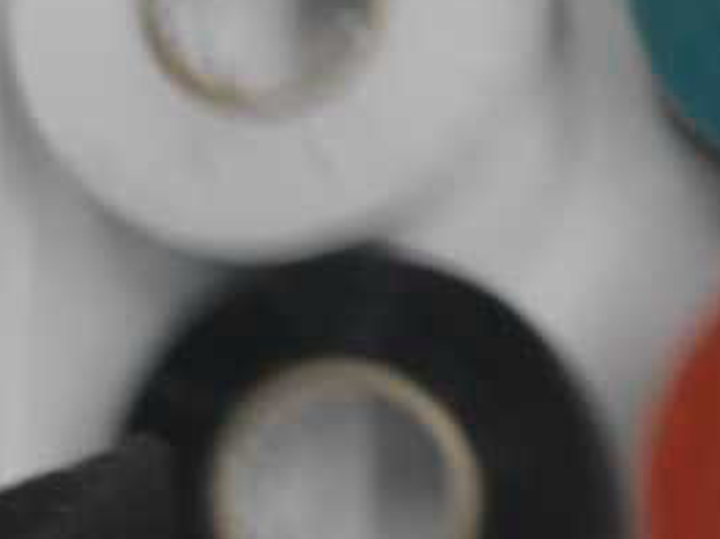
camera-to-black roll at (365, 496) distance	0.259 m
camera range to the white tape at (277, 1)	0.274 m
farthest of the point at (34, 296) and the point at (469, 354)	the point at (34, 296)
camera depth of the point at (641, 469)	0.231 m
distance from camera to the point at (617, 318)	0.255 m
